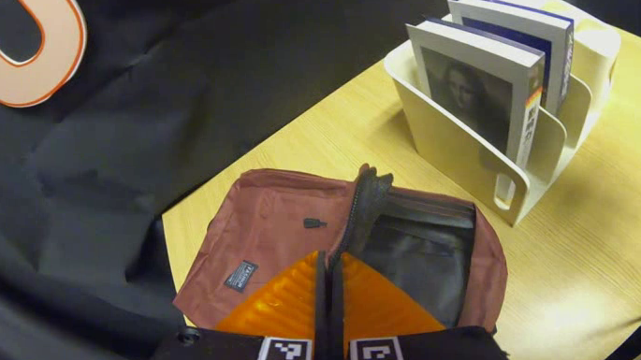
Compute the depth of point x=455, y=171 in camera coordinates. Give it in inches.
15.6
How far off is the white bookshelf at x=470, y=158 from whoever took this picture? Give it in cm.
32.4
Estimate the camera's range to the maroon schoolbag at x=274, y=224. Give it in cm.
41.3
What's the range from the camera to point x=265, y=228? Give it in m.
0.415
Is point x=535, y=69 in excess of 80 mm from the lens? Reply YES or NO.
YES
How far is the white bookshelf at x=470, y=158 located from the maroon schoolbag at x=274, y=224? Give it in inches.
10.8
